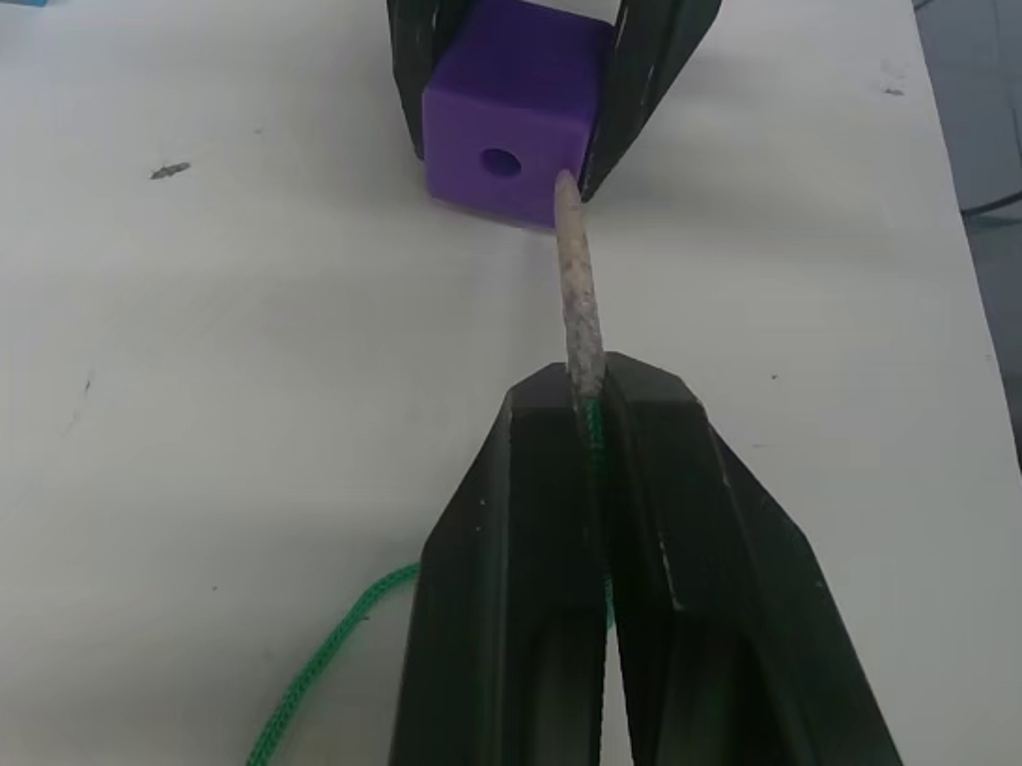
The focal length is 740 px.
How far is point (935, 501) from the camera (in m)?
0.132
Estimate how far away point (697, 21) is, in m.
0.122
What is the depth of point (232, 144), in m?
0.159
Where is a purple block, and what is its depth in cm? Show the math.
Position in the image: (511, 98)
Endpoints: (482, 209), (535, 5)
Size in the image = sqrt((535 - 482)^2 + (209 - 5)^2) = 211 px
Physical size: about 3.9 cm
Distance from the camera = focal length * physical size / size in the image = 740 * 3.9 / 211 = 13.7 cm
